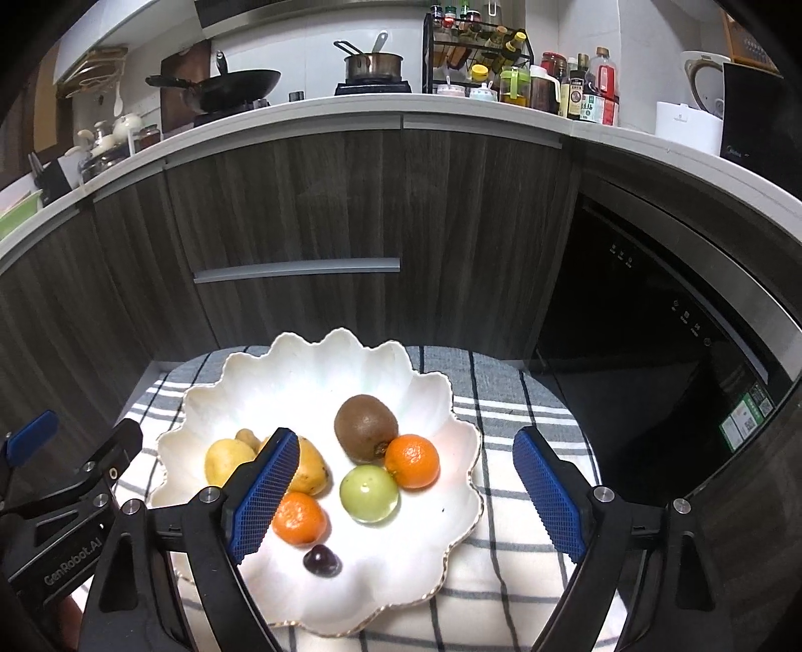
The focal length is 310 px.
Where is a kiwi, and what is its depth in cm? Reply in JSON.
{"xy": [365, 427], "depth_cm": 25.3}
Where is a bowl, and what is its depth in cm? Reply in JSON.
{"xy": [451, 451], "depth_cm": 24.8}
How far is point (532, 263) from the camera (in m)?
0.736
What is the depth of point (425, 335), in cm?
88.1
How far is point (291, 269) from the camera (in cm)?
72.8
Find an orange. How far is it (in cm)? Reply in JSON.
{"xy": [412, 460], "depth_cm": 23.3}
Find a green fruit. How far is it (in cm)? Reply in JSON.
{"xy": [369, 494], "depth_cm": 21.4}
